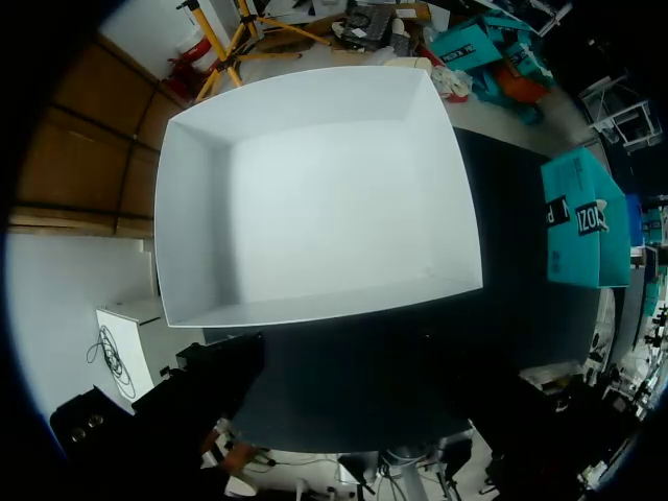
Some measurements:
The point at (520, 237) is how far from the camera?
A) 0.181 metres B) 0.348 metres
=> B) 0.348 metres
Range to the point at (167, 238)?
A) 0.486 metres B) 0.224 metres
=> B) 0.224 metres
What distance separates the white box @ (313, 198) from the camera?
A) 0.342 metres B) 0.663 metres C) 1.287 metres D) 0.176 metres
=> A) 0.342 metres
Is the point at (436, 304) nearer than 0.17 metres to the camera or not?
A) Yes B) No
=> B) No
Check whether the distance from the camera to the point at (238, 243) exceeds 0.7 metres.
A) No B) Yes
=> A) No
